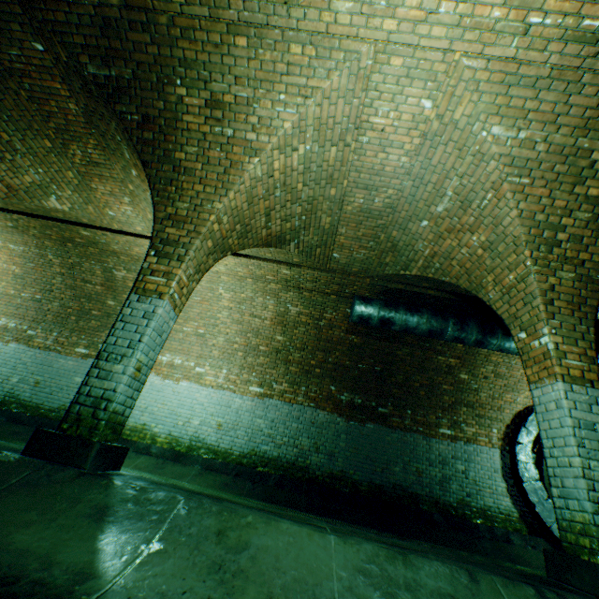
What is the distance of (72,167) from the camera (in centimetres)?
560

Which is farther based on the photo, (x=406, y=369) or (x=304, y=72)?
(x=406, y=369)

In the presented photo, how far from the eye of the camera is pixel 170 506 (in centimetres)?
237

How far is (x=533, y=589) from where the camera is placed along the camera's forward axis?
2.26m

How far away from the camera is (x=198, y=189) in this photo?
404 cm

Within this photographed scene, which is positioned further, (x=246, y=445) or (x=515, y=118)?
(x=246, y=445)

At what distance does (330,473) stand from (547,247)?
632 centimetres

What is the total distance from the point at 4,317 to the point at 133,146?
26.6ft

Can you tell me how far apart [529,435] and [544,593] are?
257 inches

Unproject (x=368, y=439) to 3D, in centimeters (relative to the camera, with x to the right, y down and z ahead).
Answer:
(173, 351, 752)

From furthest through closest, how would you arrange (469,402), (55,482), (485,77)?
1. (469,402)
2. (485,77)
3. (55,482)

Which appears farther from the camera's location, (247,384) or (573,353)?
(247,384)

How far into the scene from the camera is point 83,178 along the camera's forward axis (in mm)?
5820

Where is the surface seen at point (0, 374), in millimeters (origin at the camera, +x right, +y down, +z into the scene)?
(-7952, 2004, 7965)

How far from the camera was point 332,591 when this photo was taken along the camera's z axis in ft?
6.29

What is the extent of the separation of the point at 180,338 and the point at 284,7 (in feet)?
24.7

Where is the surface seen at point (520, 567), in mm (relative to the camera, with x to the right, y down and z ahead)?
(4212, 5103, 5699)

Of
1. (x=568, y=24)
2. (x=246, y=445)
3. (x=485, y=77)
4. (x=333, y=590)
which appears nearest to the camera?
(x=333, y=590)

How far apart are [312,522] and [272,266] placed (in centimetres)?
502

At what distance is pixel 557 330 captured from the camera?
3535 mm

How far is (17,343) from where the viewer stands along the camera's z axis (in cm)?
837

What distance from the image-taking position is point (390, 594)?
6.51 ft

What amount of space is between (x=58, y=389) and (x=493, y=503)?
11.1 meters
